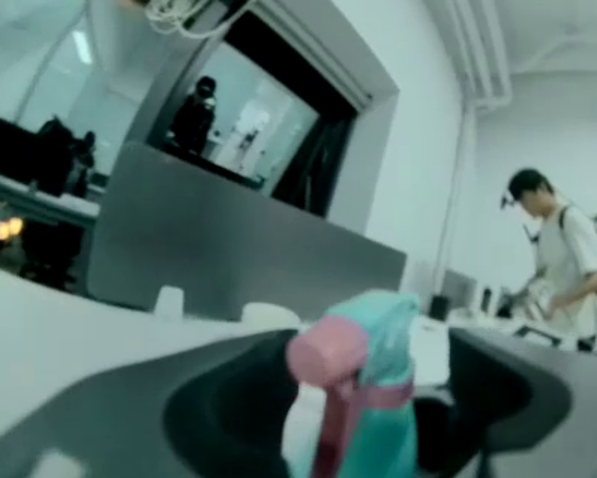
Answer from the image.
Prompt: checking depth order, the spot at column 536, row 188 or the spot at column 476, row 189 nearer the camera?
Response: spot at column 536, row 188

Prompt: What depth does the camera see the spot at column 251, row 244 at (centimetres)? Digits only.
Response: 43.2

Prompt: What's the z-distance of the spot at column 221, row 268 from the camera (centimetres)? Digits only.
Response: 41.2

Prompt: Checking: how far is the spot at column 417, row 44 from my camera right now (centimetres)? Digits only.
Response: 91.2

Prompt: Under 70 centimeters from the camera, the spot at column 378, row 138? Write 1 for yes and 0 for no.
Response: 0

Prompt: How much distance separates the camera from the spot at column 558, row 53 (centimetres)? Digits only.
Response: 81.0

